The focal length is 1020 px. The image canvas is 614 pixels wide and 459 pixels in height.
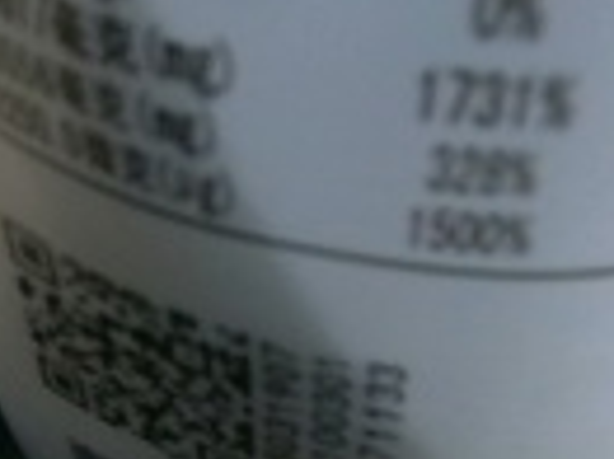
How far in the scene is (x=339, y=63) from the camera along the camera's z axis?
46mm

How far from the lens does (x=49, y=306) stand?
0.206 ft

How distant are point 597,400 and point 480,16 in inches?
1.00

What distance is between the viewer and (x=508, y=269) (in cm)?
5.2

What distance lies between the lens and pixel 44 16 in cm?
4.7

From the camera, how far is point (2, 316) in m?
0.066

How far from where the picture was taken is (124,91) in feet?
0.159

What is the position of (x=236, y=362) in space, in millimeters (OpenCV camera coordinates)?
(-4, 8, 60)

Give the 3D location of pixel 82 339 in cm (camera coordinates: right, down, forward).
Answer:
(-1.4, 0.7, 6.3)

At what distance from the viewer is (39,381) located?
6.9 cm

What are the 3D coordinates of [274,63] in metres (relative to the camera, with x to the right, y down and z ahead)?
(-0.002, -0.008, 0.046)

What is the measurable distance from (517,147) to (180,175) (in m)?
0.016

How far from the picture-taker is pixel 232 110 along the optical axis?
0.048 metres

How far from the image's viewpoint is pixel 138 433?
0.068 m
